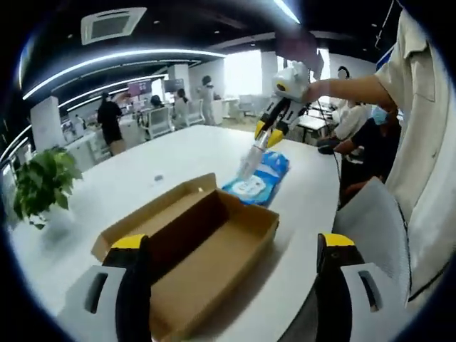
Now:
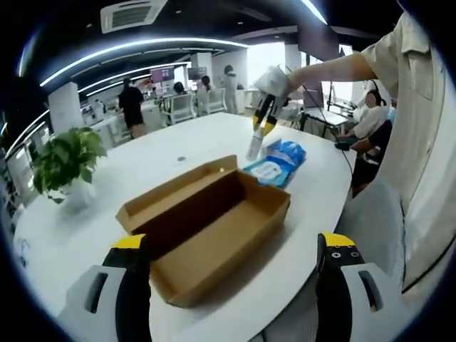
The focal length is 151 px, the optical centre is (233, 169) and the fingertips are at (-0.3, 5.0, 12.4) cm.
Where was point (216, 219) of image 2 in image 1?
[200, 245]
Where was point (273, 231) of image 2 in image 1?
[264, 253]
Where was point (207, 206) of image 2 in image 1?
[188, 232]
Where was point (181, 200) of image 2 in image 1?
[160, 227]
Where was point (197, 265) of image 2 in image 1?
[185, 298]
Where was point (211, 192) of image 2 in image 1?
[191, 215]
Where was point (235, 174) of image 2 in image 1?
[215, 195]
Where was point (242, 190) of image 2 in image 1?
[224, 211]
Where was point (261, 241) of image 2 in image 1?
[253, 267]
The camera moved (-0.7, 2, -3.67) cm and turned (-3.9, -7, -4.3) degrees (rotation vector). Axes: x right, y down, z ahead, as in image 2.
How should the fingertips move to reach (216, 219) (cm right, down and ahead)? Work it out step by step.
Same point in image 1: (200, 245)
Lens distortion: too large to triangulate
Depth by eye: about 35.1 cm
Right of the camera: about -4.1 cm
Down from the camera: about 12.2 cm
Offset = (right, down, depth) - fingertips = (-4.1, 12.2, 35.1) - (-0.3, 5.0, 12.4) = (-3.8, 7.2, 22.7) cm
Is that point where the fingertips would close? no
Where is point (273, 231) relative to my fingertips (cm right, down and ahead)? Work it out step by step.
Same point in image 1: (264, 253)
Lens distortion: too large to triangulate
Depth by eye: about 30.0 cm
Right of the camera: about 8.8 cm
Down from the camera: about 13.3 cm
Offset = (right, down, depth) - fingertips = (8.8, 13.3, 30.0) - (-0.3, 5.0, 12.4) = (9.1, 8.3, 17.6) cm
Is that point where the fingertips would close? no
